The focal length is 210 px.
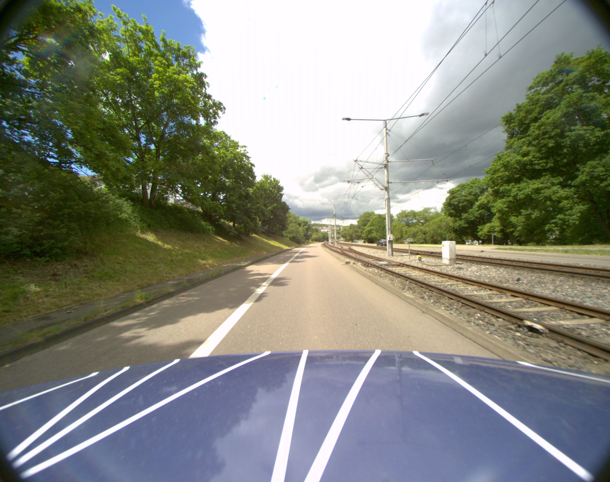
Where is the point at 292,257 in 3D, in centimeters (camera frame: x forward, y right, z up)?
(2181, -142, -143)

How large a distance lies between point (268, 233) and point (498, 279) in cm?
4690

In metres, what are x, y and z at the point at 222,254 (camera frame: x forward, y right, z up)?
(16.89, -6.55, -0.83)

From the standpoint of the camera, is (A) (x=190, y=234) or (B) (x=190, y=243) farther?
(A) (x=190, y=234)

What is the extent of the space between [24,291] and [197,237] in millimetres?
13589

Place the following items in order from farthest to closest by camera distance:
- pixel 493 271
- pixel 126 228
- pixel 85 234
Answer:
pixel 126 228 > pixel 493 271 > pixel 85 234

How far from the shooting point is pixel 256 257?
20.8 meters

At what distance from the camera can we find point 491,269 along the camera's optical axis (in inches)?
391

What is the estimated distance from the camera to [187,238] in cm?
1657

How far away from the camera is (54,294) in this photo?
551 cm

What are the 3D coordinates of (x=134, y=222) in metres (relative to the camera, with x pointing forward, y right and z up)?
(12.76, -10.25, 1.25)

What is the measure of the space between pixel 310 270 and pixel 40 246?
9989 mm

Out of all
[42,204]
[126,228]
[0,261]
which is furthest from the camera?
[126,228]

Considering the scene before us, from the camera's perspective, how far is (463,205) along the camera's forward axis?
2019 inches

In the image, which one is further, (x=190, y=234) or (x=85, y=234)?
(x=190, y=234)

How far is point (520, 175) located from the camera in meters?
21.3

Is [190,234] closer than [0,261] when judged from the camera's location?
No

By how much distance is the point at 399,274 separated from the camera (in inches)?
391

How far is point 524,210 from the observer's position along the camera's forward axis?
2052 centimetres

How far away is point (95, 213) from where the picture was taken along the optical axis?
7.67 meters

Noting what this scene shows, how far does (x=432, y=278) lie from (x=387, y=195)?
955 cm

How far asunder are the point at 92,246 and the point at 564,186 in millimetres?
34938

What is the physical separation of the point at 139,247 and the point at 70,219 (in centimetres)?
380
